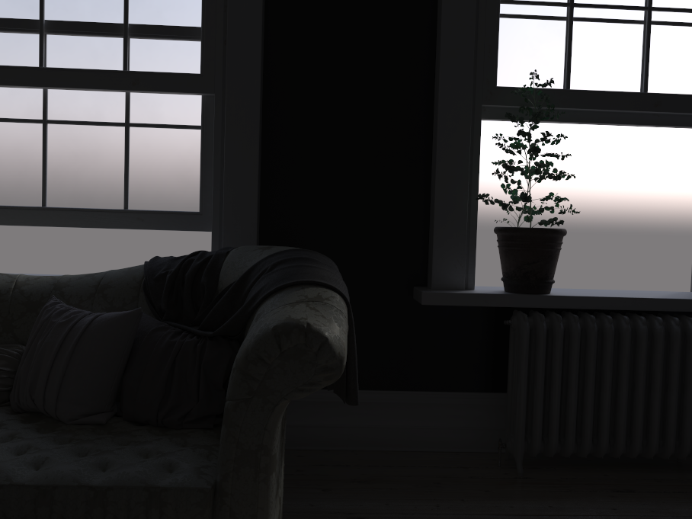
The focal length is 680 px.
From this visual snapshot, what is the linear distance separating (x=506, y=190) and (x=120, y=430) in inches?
90.0

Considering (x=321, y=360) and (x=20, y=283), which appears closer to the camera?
(x=321, y=360)

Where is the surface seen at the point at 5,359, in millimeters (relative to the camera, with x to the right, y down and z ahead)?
(-1417, 416, 2819)

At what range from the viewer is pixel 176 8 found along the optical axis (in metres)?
3.52

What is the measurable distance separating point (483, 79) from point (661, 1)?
1.06 meters

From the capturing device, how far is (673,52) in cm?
365

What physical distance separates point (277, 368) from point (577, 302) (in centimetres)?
201

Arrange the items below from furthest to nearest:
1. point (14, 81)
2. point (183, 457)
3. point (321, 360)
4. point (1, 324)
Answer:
point (14, 81), point (1, 324), point (183, 457), point (321, 360)

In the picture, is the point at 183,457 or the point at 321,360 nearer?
the point at 321,360

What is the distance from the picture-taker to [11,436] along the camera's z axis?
2418 millimetres

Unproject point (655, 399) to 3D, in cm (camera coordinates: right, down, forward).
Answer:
(158, 71, 343)

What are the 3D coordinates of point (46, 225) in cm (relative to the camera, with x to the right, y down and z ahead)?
(-158, -18, 358)

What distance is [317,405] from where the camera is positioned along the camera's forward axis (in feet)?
12.2

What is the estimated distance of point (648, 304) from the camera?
3.49 meters

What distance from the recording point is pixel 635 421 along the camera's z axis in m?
3.44

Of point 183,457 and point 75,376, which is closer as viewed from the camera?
point 183,457

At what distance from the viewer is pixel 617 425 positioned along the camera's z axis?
3448mm

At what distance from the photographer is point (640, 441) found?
11.3ft

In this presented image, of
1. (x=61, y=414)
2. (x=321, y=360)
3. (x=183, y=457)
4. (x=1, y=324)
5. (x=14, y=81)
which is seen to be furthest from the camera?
(x=14, y=81)

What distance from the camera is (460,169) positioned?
3.58 meters

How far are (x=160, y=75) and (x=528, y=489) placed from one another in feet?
9.10

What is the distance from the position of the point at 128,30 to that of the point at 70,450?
2226 mm

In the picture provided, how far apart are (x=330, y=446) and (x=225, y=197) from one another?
1.47 meters
